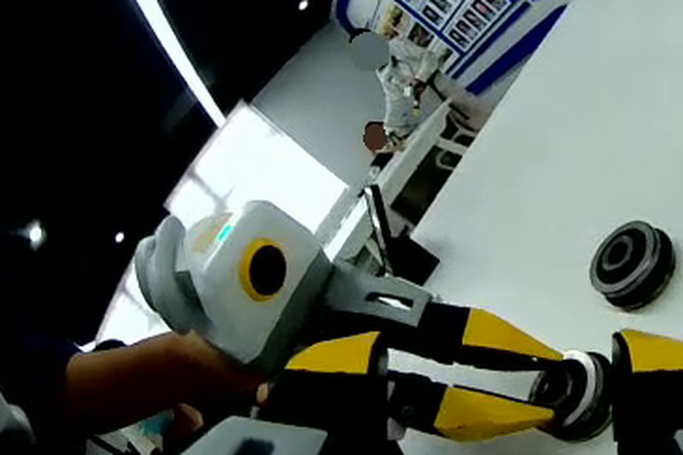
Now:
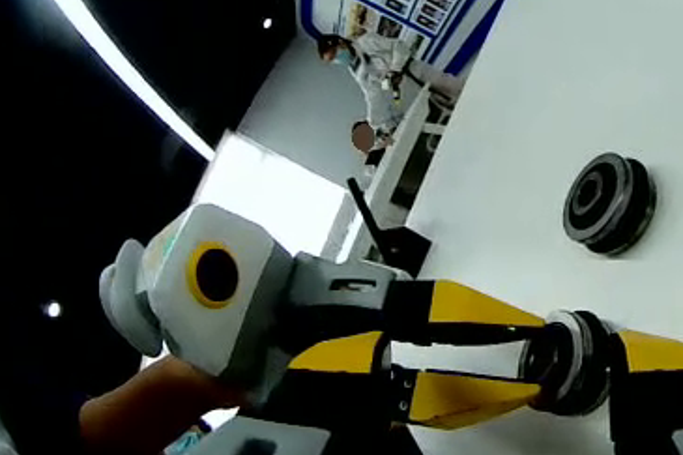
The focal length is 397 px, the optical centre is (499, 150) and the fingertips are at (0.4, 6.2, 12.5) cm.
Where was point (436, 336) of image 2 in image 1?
[462, 357]
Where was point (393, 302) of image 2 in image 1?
[427, 321]
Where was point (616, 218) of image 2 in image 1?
[640, 279]
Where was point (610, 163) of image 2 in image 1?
[641, 231]
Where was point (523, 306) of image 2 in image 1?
[544, 340]
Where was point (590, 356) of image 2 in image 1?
[600, 394]
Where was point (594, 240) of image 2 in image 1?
[616, 295]
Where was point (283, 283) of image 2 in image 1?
[320, 286]
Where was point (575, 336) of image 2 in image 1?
[589, 373]
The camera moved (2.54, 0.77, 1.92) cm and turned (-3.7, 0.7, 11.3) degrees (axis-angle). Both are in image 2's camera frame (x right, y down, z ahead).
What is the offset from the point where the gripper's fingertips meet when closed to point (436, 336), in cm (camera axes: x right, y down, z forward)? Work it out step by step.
In image 1: (462, 357)
Lens distortion: too large to triangulate
Depth ≈ 14.6 cm
Right of the camera ≈ -2.5 cm
Down from the camera ≈ 7.5 cm
From the fingertips = (right, down, depth) - fingertips = (-2.5, 7.5, 14.6) - (0.4, 6.2, 12.5) = (-2.9, 1.3, 2.1) cm
Would closing now pinch that exact spot? no
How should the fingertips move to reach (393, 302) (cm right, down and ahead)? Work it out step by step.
In image 1: (427, 321)
Lens distortion: too large to triangulate
Depth ≈ 15.7 cm
Right of the camera ≈ -4.5 cm
Down from the camera ≈ 6.5 cm
From the fingertips = (right, down, depth) - fingertips = (-4.5, 6.5, 15.7) - (0.4, 6.2, 12.5) = (-4.9, 0.3, 3.2) cm
Would closing now pinch that exact spot? no
